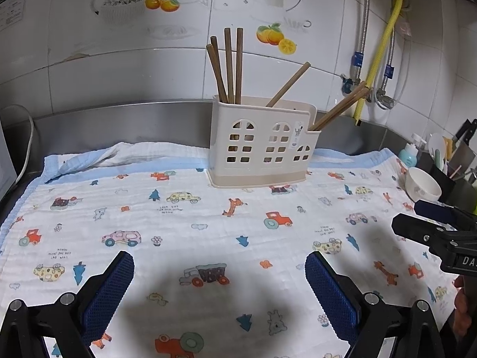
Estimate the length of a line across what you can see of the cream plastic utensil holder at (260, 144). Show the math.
Real size ≈ 15.5 cm
Edge pixels: (262, 186), (267, 98)
Apparent size = √((267 - 262)² + (186 - 98)²) = 88 px
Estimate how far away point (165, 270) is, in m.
0.221
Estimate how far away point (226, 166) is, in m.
0.338
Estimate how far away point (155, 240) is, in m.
0.252
